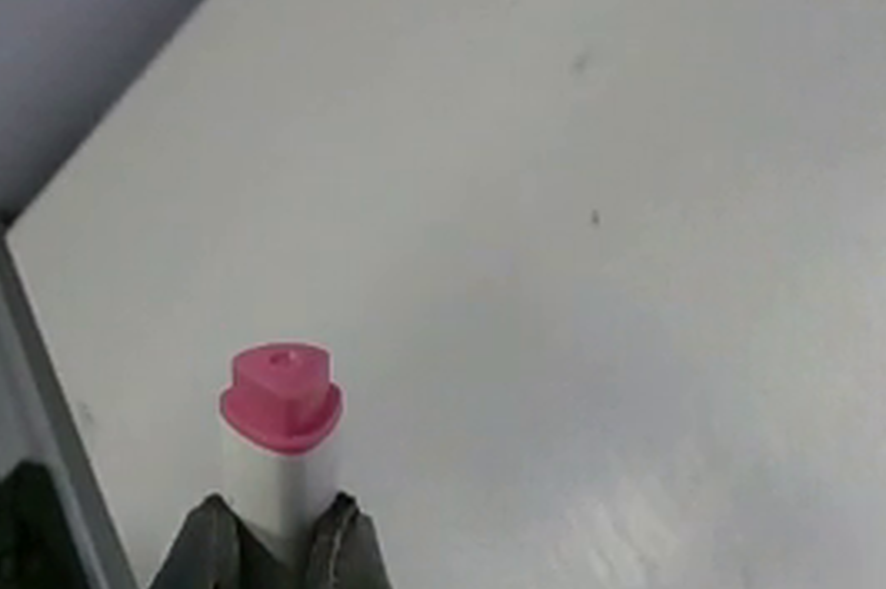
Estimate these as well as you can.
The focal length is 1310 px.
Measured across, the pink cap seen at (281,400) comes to 1 cm.
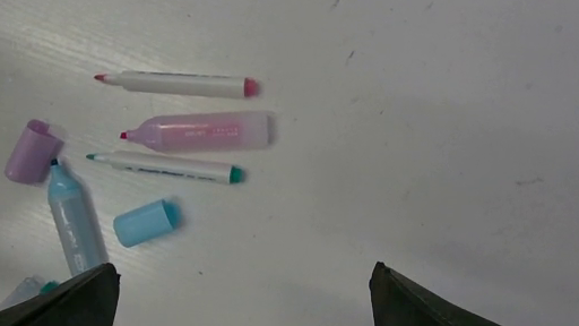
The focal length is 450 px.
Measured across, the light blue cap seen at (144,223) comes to 2 cm.
